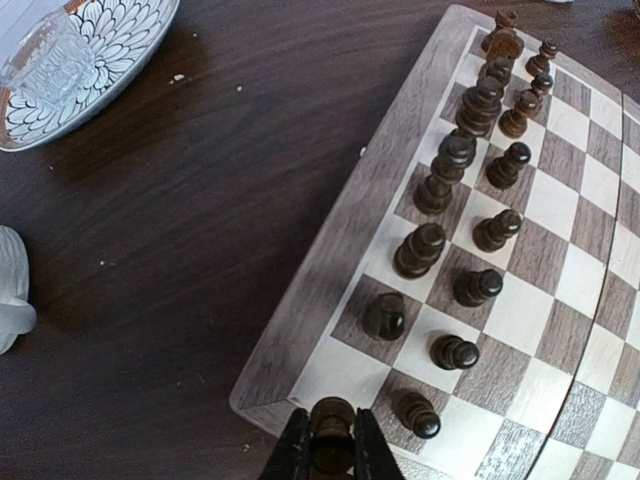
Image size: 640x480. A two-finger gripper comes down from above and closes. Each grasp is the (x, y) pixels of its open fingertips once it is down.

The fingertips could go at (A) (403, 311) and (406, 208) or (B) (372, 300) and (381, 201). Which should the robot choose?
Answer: A

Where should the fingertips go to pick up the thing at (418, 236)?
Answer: [[358, 254], [466, 262]]

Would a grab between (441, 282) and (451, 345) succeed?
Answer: No

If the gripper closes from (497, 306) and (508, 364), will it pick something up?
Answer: No

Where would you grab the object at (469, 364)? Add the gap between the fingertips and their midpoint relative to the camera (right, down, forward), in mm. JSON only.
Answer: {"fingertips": [[443, 321], [455, 381]], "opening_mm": 26, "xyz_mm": [50, 42, 129]}

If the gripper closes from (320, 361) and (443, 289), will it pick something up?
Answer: No

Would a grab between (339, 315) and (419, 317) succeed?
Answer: Yes

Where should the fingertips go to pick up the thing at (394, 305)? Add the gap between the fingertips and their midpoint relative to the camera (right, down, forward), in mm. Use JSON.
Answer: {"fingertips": [[340, 322], [419, 319]], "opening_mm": 32, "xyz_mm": [20, 28, 131]}

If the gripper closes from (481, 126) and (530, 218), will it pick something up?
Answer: Yes

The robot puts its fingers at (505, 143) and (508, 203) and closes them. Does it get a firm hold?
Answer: Yes

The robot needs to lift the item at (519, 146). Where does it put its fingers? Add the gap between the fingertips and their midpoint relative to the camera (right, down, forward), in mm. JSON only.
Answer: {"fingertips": [[476, 148], [528, 197]], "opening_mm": 35, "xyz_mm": [84, -37, 146]}

